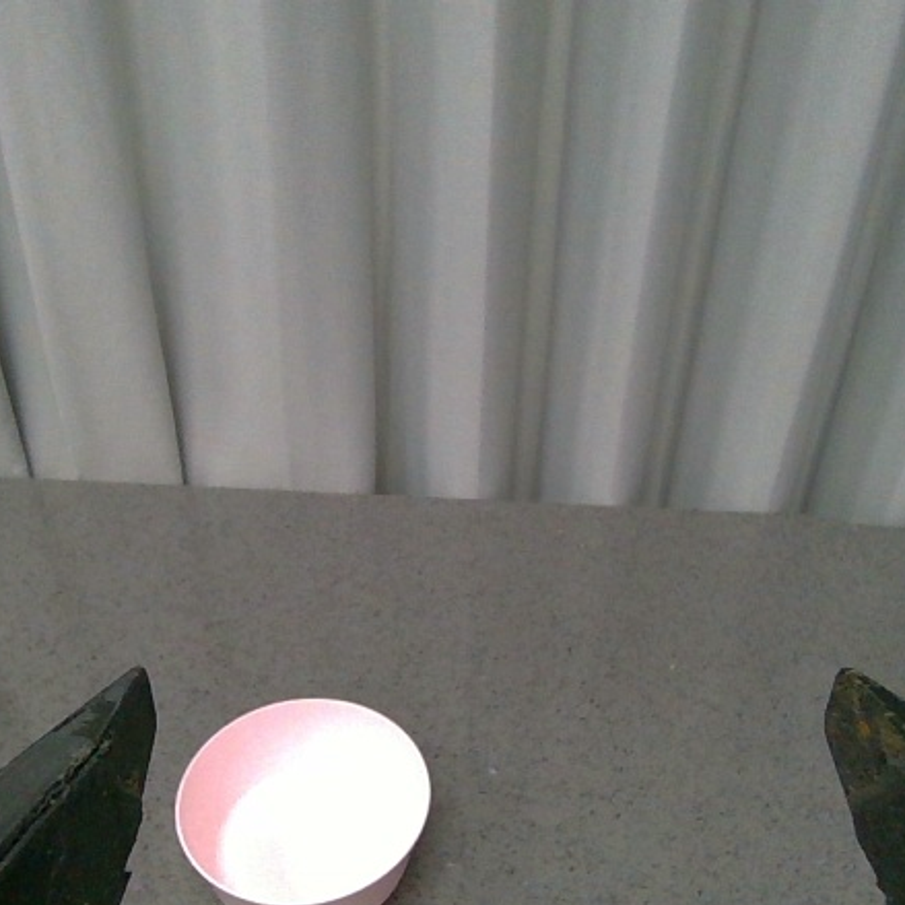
What gripper opening do I need for the bowl (centimeters)? -> 11.8 centimeters.
what depth is the bowl at
Report lengths in centimeters. -> 44.1 centimeters.
